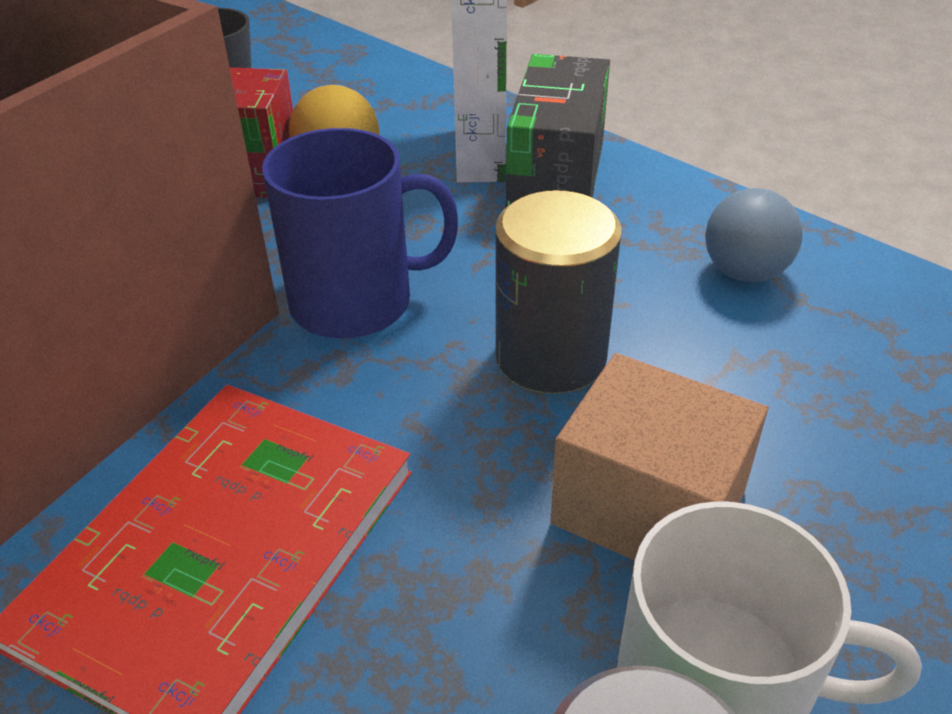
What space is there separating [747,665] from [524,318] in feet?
0.74

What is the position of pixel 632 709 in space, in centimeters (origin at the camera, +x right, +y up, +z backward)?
(5.5, -12.4, -32.9)

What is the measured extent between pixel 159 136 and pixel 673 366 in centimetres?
34.5

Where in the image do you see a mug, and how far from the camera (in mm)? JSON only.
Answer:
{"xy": [751, 612], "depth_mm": 476}

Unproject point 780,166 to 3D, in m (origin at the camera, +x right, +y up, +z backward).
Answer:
(0.745, 0.467, -2.292)

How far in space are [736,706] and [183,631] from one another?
0.26 metres

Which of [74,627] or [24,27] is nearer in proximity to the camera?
[74,627]

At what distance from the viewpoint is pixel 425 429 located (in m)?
0.58

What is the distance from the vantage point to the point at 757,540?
44.2 cm

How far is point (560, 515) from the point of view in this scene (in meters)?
0.52

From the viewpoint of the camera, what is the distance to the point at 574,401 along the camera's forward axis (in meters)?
0.60

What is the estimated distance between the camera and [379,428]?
580 millimetres

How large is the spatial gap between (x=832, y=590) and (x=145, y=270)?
1.310 ft

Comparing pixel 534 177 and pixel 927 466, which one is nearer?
pixel 927 466

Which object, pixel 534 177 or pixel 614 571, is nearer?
pixel 614 571

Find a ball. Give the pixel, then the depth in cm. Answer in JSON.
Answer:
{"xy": [754, 235], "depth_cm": 63.7}

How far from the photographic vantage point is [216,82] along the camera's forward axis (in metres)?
0.54

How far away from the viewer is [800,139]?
93.94 inches

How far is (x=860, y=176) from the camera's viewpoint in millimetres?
2253
